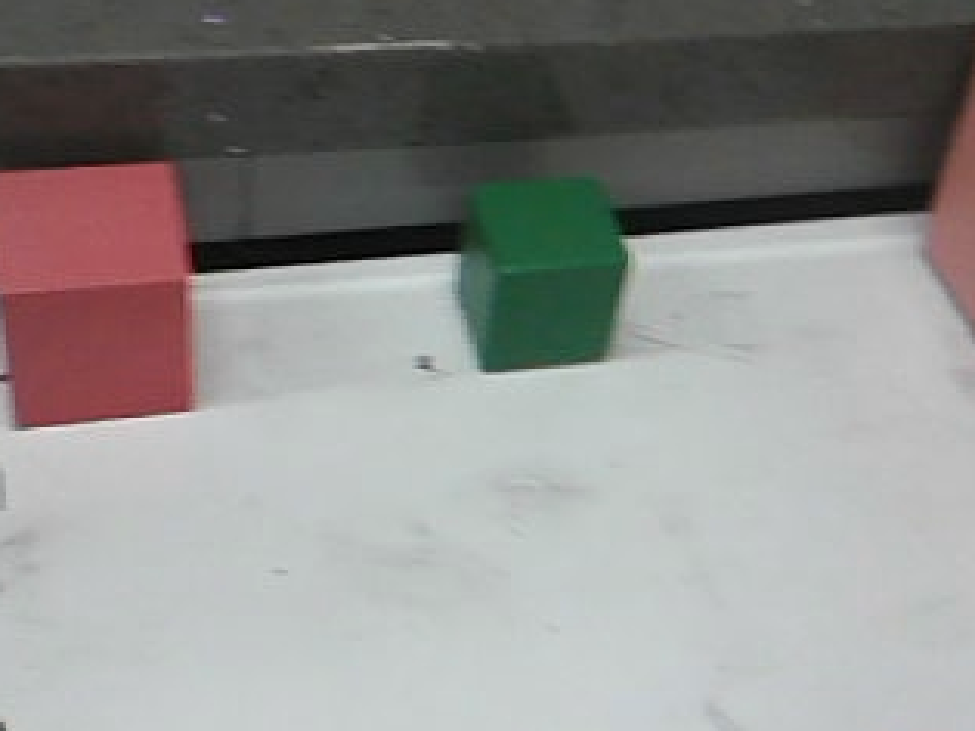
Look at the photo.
Query: Looking at this picture, how long is the red cube (millimetres)?
Result: 82
Query: The red cube less wide than 110mm? Return a boolean.
Result: True
Query: So how far away from us is the red cube in this picture (millimetres)?
Result: 479
